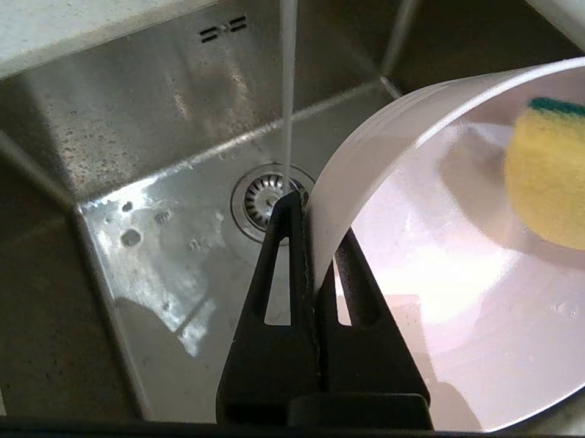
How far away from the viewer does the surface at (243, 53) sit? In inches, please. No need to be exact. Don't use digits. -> seventeen inches
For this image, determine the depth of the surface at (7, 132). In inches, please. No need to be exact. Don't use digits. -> fourteen inches
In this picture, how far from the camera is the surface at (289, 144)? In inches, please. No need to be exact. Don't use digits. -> twenty-one inches
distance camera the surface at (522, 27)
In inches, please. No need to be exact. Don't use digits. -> fifteen inches
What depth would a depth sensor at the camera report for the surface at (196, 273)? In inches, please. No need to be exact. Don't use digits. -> eighteen inches
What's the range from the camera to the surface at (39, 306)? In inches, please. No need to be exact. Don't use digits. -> twelve inches
